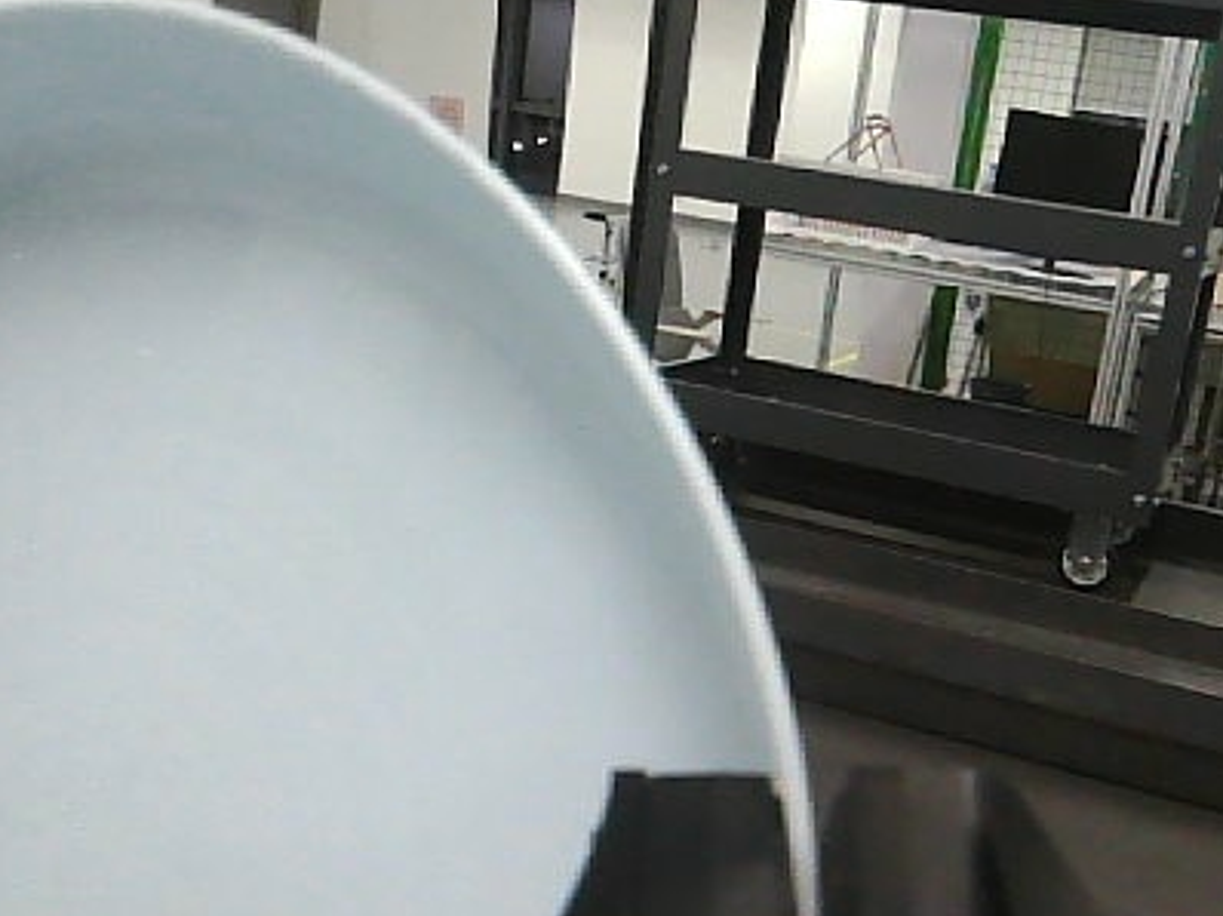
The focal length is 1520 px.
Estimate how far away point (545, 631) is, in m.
0.152
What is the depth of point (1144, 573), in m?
1.847
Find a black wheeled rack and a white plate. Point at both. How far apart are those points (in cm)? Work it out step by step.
Black wheeled rack: at (954, 216), depth ≈ 188.2 cm
White plate: at (219, 693), depth ≈ 16.3 cm
Difference across the image ≈ 41.3 cm
Depth difference = 188.2 − 16.3 = 171.9 cm
Straight-line distance = √(difference across the image² + depth difference²) = √(41.3² + 171.9²) = 176.8 cm
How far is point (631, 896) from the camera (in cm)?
9.4
